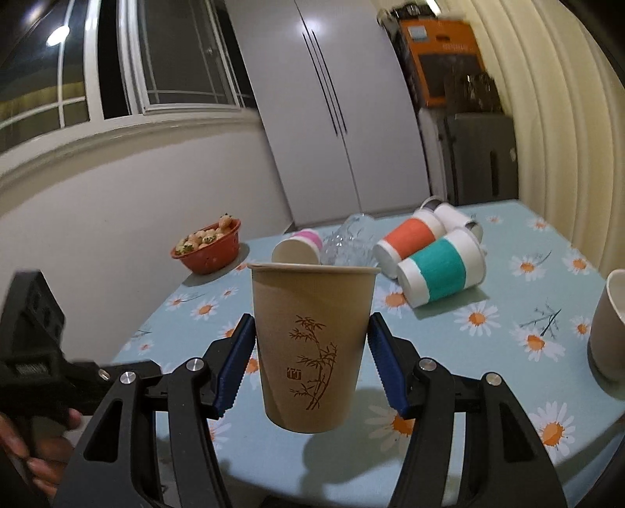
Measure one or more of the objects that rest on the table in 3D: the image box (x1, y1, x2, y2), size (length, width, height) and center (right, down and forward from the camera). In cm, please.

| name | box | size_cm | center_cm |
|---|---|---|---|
| beige cup | [248, 263, 380, 433] | [6.7, 3.8, 15.0] | [0.8, 7.5, 12.1] |

